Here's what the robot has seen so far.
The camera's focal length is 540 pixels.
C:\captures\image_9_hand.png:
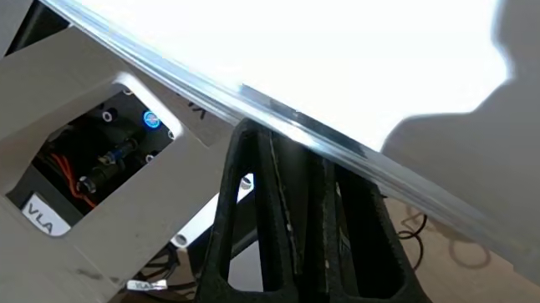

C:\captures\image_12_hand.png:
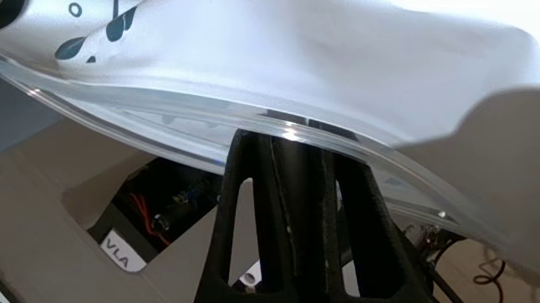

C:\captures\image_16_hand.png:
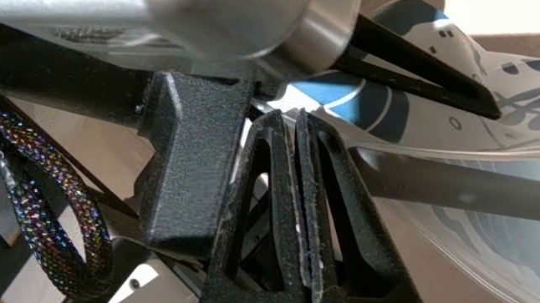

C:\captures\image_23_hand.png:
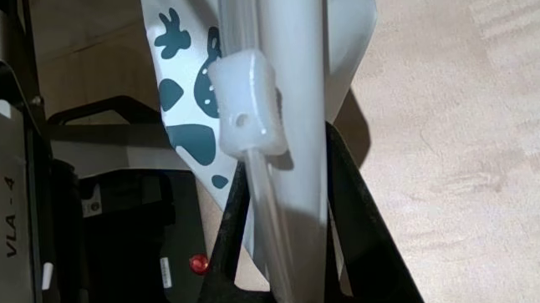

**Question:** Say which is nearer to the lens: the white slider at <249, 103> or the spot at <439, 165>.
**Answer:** the white slider at <249, 103>

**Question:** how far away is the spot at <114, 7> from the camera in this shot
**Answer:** 124.5 cm

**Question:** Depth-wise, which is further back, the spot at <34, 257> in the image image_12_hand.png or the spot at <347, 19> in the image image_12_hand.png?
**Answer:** the spot at <34, 257> in the image image_12_hand.png

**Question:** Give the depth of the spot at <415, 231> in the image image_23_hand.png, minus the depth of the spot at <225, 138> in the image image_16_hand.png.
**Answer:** 8.0 cm

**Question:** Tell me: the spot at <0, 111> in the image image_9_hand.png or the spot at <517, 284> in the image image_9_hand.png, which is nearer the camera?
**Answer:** the spot at <0, 111> in the image image_9_hand.png

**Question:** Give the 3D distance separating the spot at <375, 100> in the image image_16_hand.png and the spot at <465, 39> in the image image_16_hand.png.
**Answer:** 6.8 cm

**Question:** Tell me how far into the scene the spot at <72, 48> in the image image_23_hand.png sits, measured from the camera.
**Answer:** 124.0 cm

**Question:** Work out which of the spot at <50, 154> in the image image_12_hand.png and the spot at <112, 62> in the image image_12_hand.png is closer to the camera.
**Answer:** the spot at <112, 62> in the image image_12_hand.png

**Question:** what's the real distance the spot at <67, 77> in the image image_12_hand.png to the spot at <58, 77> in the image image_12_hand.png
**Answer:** 0.3 cm

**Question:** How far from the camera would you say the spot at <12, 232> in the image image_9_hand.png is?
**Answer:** 26.1 cm

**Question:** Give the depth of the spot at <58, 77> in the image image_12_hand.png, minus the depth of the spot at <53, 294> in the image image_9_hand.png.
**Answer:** -10.9 cm

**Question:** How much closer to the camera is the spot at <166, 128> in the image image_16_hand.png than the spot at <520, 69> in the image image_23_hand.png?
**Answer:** 8.7 cm

